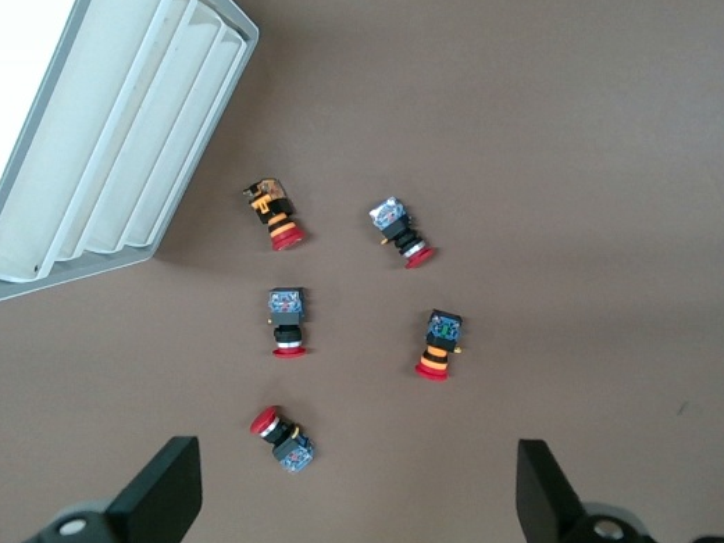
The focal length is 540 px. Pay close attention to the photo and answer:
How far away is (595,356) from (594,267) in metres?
0.105

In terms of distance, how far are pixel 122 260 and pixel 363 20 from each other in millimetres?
359

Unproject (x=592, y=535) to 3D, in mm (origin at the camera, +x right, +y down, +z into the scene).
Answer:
(45, 51, 102)

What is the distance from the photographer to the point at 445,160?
23.41 inches

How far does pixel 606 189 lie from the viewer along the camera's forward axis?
1.921 ft

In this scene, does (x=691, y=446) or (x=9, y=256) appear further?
(x=691, y=446)

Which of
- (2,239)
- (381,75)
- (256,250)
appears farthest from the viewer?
(256,250)

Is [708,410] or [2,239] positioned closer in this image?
[2,239]

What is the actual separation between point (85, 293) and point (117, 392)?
12.5 centimetres

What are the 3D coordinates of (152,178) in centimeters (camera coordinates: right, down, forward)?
(-20.6, -9.2, 54.0)

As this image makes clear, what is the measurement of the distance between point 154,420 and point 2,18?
18.85 inches

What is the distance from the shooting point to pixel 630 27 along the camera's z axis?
55.8cm

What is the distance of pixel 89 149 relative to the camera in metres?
0.410

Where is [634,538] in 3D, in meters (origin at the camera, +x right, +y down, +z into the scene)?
(0.052, 0.051, 0.100)

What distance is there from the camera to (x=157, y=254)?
63.8cm

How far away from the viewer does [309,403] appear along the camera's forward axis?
2.136 ft

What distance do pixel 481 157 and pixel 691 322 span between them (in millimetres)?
311

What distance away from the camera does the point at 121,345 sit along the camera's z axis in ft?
2.161

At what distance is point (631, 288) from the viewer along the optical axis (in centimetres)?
60.0

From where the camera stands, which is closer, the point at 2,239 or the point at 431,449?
the point at 2,239

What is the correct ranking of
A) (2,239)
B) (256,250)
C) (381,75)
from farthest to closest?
(256,250), (381,75), (2,239)

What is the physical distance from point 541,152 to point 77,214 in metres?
0.460

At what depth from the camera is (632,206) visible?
1.923ft
